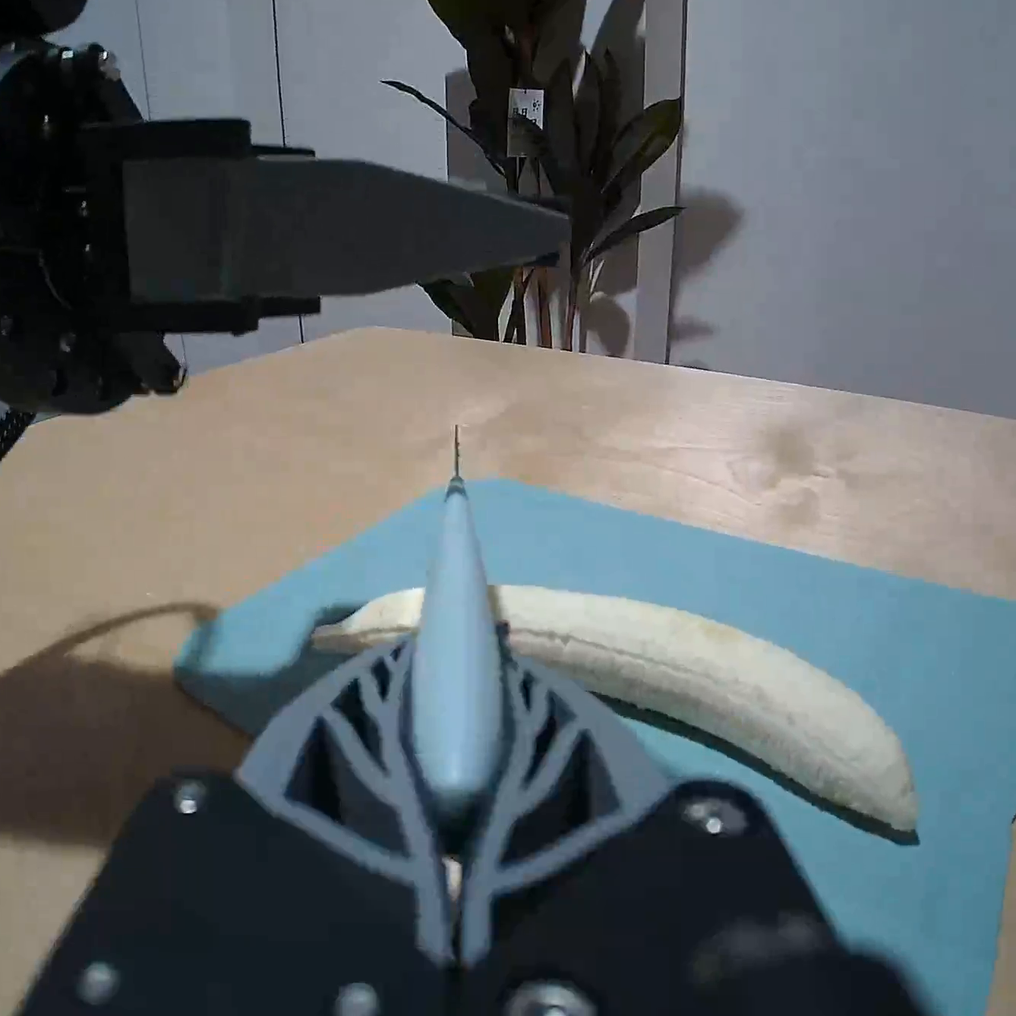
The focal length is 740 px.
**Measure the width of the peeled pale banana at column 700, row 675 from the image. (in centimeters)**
2.9 cm

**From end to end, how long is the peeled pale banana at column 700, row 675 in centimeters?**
12.0 cm

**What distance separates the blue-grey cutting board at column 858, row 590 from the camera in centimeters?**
26.5 cm

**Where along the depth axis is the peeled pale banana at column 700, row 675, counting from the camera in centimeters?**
19.5 cm

